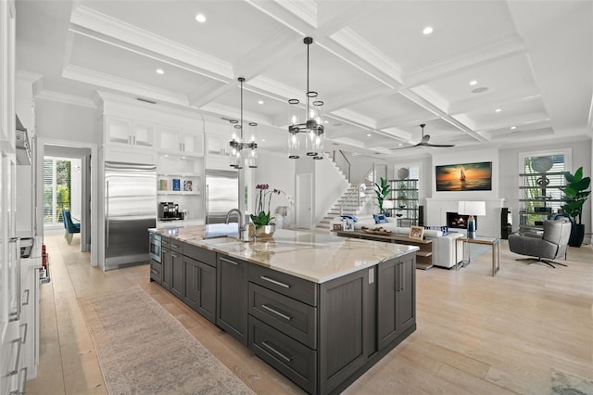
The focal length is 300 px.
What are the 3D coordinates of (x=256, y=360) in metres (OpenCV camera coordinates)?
(-0.32, 1.29, 2.35)

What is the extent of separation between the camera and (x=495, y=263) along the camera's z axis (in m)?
4.93

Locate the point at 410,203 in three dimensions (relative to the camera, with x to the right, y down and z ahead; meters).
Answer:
(4.47, 0.24, 11.57)

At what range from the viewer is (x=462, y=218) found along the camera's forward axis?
982 cm

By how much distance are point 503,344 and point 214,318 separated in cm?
263

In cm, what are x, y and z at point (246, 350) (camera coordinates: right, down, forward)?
(-43, 128, 249)

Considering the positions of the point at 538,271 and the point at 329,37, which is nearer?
the point at 329,37

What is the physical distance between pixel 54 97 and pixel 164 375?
5.07 meters

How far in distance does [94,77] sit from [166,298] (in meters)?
3.48

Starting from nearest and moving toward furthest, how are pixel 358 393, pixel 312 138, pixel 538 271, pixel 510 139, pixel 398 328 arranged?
1. pixel 358 393
2. pixel 398 328
3. pixel 312 138
4. pixel 538 271
5. pixel 510 139

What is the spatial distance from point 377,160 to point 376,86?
26.2 feet

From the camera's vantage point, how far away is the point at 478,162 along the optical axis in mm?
9555

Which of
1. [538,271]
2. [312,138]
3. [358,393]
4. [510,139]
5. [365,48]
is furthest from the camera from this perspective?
[510,139]

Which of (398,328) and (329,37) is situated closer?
(398,328)

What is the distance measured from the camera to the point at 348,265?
207 centimetres

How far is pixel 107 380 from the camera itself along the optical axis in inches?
84.5

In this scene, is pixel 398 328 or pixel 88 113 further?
pixel 88 113

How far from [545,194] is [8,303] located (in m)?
11.2

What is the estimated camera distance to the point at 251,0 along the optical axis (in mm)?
2648

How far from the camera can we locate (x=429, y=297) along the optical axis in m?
3.78

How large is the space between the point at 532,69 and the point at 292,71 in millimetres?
3223

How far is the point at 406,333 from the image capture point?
2691mm

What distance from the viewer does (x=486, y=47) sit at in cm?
366
